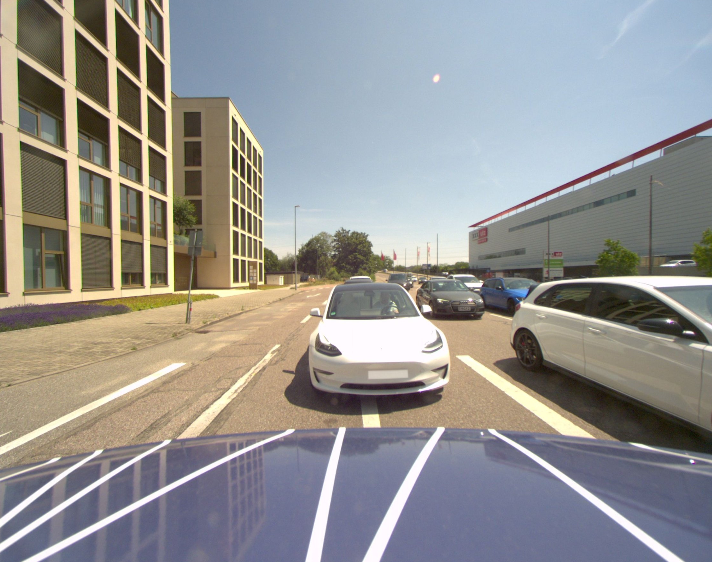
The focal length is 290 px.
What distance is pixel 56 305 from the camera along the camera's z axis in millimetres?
13288

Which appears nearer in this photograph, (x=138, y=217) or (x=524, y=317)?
(x=524, y=317)

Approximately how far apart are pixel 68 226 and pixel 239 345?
13688 millimetres

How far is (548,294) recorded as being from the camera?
448cm

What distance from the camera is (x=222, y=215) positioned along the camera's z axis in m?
34.3

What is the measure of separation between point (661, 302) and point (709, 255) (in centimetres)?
3842

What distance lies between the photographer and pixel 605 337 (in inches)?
131

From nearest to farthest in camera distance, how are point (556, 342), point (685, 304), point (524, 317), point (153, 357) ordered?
1. point (685, 304)
2. point (556, 342)
3. point (524, 317)
4. point (153, 357)

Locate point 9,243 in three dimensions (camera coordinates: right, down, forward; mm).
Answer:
(-14378, -1535, 11369)

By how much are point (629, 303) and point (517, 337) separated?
1912 mm

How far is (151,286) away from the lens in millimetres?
20401

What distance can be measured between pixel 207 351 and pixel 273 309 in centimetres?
964

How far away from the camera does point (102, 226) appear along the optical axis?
649 inches

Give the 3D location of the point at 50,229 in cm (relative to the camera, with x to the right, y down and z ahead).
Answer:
(-1455, -245, 1311)

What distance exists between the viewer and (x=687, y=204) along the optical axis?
2393 inches

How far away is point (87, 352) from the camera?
22.7ft

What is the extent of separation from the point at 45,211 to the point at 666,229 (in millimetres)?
95327

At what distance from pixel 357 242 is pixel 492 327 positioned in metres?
68.2

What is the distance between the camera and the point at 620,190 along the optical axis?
247 feet

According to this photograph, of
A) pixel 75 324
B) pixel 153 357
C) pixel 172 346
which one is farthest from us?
pixel 75 324

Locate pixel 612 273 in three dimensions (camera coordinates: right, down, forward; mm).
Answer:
(32555, -1004, 38873)

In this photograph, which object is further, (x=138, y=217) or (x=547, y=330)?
(x=138, y=217)

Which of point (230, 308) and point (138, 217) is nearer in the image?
point (230, 308)
